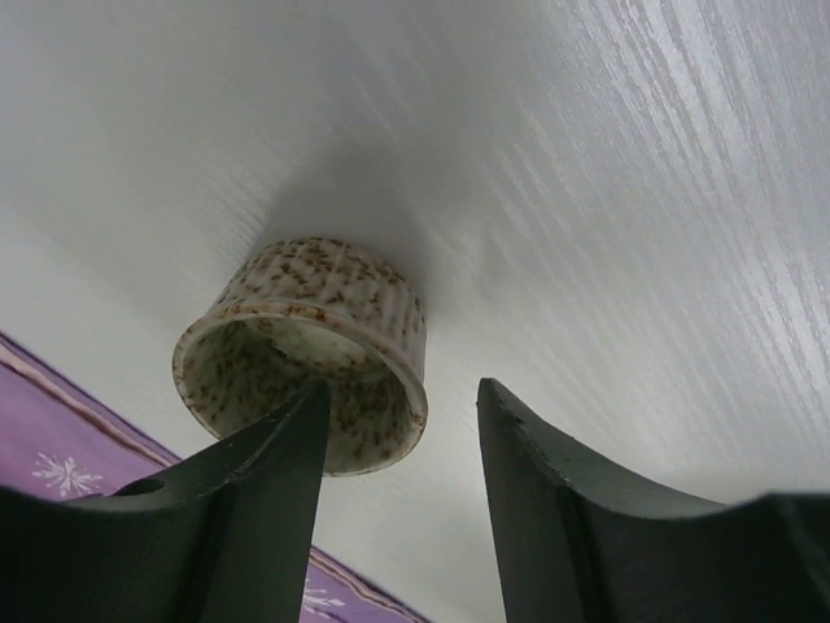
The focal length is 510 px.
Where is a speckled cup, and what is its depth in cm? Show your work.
Pixel: (313, 308)
Endpoints: (205, 315), (422, 387)
Size in pixels = √((422 − 205)² + (387 − 315)²) = 229 px
Physical size ≈ 6.0 cm
Distance = focal length × physical size ÷ size in pixels = 510 × 6.0 ÷ 229 = 13.4 cm
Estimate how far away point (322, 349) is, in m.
0.183
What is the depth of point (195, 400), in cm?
15.6
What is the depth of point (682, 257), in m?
0.147
